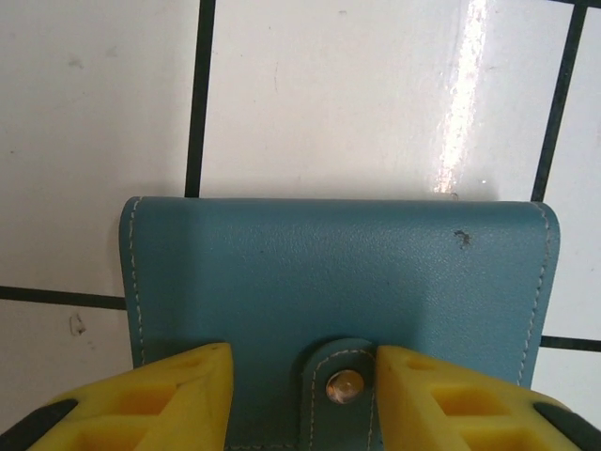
farther object (the spot at pixel (434, 376) | the spot at pixel (288, 53)):
The spot at pixel (288, 53).
the teal wallet at (338, 272) distance from lens:
0.089 metres.
the closing strap at (357, 362) distance from viewpoint:
0.093 metres.
the spot at pixel (455, 245) range from camera:
0.090 metres.
depth reading for the spot at pixel (428, 334):
0.093 metres.
d(the spot at pixel (434, 376), the closing strap at (357, 362)):
0.023 metres.
real distance the teal wallet at (338, 272) to the spot at pixel (354, 333):
0.016 metres.
